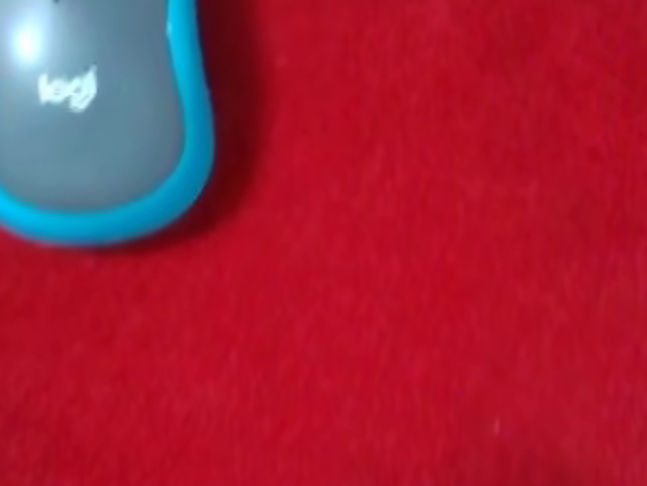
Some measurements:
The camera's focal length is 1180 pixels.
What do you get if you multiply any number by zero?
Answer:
always zero
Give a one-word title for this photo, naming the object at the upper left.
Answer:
Mouse
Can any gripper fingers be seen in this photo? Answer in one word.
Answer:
No
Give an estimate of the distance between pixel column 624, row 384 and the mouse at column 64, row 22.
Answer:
Approximately 15.3cm.
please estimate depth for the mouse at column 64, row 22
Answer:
Approximately 24.0cm.
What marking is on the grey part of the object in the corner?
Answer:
a white "logi" logo
